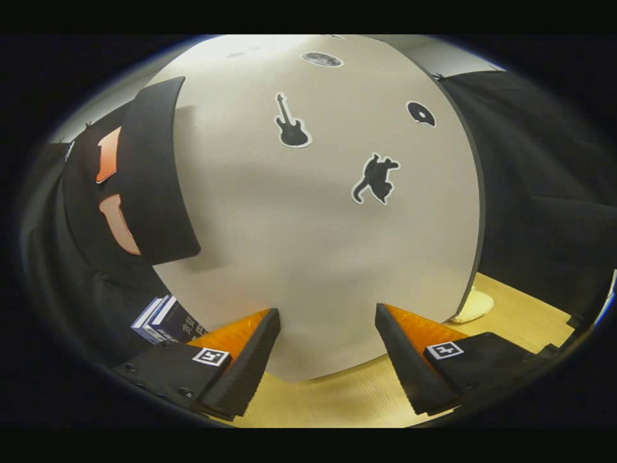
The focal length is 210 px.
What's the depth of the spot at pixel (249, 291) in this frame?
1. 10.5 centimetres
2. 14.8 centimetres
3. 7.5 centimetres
2
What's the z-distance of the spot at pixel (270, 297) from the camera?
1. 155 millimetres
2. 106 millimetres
1
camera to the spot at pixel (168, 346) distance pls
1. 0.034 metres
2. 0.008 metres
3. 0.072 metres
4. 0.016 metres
3
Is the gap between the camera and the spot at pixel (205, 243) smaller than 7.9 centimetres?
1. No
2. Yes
1
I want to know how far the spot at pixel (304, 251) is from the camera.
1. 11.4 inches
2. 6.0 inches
2
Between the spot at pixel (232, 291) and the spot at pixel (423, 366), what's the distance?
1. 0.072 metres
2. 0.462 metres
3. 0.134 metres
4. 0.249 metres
3
